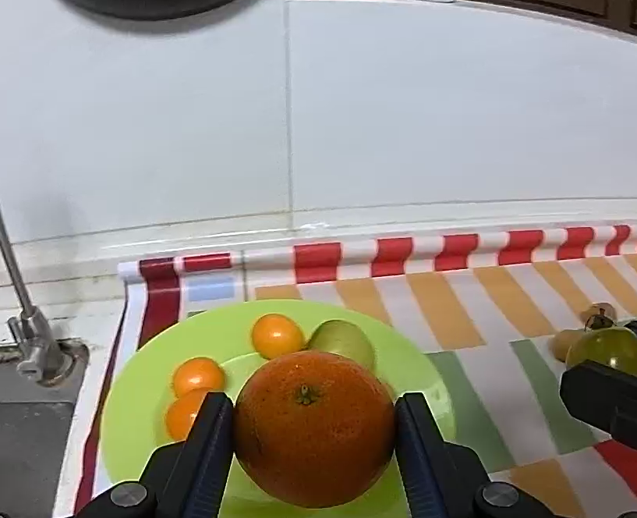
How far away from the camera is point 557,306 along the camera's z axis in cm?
40.4

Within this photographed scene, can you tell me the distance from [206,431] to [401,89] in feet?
1.146

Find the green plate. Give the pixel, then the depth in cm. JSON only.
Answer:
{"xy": [396, 353], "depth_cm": 33.2}

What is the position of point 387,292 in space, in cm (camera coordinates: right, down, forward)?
(6.2, 2.9, 42.3)

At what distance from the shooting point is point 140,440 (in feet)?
0.846

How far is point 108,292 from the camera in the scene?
41.0cm

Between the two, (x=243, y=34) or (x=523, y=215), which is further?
(x=523, y=215)

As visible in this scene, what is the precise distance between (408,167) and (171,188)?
20.9cm

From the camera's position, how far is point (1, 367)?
34.8 cm

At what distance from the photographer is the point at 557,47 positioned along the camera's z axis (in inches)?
14.85

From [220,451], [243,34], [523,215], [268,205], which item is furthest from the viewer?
[523,215]

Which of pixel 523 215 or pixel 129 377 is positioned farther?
pixel 523 215

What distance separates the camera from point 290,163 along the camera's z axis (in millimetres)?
401

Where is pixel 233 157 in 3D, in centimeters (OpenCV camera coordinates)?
(-7.0, -8.4, 38.9)

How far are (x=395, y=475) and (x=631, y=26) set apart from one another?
22.04 inches

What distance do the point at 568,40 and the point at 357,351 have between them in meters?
0.348

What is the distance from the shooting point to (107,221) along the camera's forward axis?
0.395m

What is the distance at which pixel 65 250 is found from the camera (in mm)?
396
